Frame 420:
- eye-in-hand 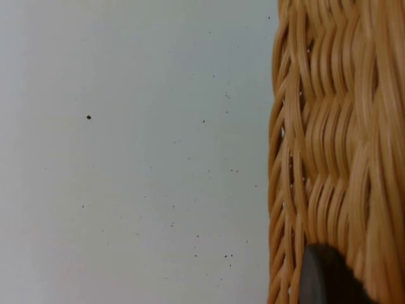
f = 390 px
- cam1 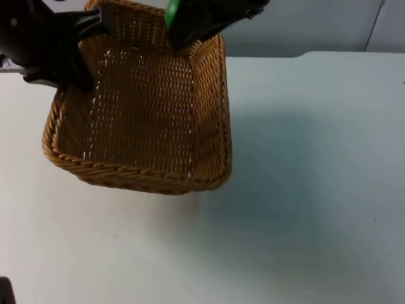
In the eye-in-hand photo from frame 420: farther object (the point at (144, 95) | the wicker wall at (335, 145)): the point at (144, 95)
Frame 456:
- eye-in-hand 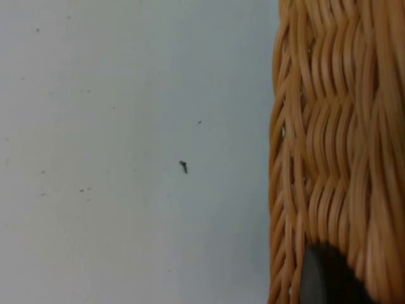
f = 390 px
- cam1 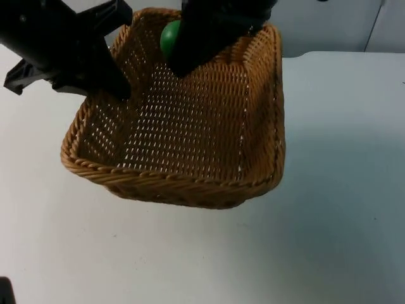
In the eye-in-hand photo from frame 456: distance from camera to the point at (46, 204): 8.5 in
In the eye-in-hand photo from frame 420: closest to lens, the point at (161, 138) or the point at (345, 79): the point at (345, 79)
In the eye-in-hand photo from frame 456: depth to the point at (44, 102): 8.4 in
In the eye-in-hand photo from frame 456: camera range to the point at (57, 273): 8.6 in
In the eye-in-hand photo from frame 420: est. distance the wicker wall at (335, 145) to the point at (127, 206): 6.4 in
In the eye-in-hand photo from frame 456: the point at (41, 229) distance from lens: 8.5 in
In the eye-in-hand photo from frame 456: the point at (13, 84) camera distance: 8.1 in
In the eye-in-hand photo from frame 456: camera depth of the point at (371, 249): 3.7 in
